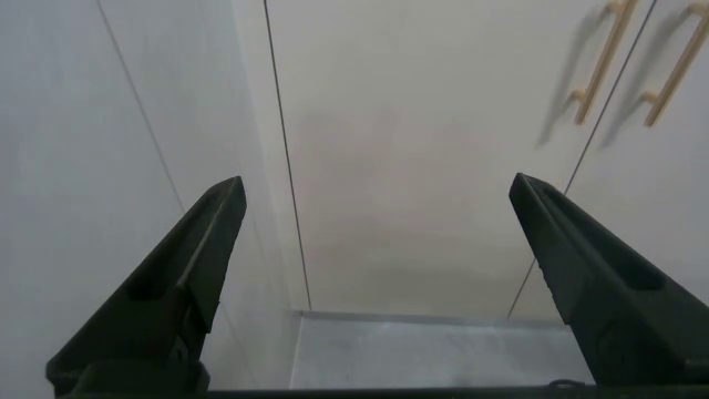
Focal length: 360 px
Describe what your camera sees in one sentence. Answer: Two black gripper fingers are spread open in front of pale, closed cabinet doors with gold-coloured bar handles, next to a light wall or panel on the left.
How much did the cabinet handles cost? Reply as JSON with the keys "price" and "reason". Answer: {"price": null, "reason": "The price can't be told from the photo."}
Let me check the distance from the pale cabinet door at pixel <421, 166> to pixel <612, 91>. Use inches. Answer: 9 inches
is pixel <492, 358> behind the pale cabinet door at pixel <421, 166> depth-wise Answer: yes
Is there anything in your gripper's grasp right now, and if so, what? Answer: No, nothing.
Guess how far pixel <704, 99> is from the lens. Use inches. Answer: 16 inches
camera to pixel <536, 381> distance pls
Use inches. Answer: 29 inches
